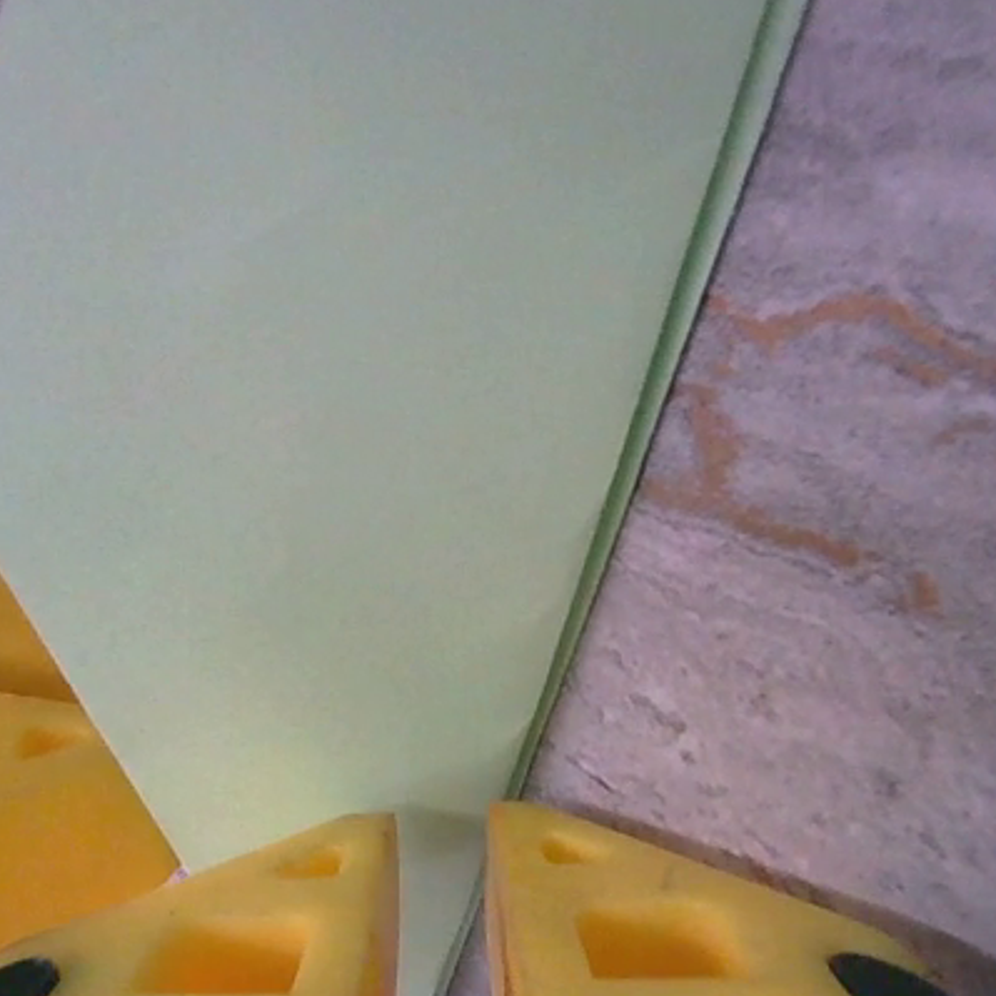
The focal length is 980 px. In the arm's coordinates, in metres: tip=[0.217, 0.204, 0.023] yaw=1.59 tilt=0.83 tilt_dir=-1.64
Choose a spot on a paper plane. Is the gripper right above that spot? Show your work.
Paper plane: pixel (355, 335)
Going straight down, the gripper lands at: (488, 824)
Offset right in the image ≈ -0.009 m
Offset up in the image ≈ 0.049 m
Image right, in the arm's axes = (cos(yaw), sin(yaw)) = (cos(1.59), sin(1.59)) = (-0.019, 1.000)
Image up, in the arm's axes = (-sin(yaw), cos(yaw)) = (-1.000, -0.019)
Move = offset right × image right + offset up × image up = -0.009 × (-0.019, 1.000) + 0.049 × (-1.000, -0.019) = (-0.049, -0.010) m
New position = tip + move = (0.217, 0.204) + (-0.049, -0.010) = (0.168, 0.194) m
Distance to move = √((-0.049)² + (-0.010)²) = 0.050 m
Lined up (within 0.02 m)? 0.050 ≥ 0.02, so no
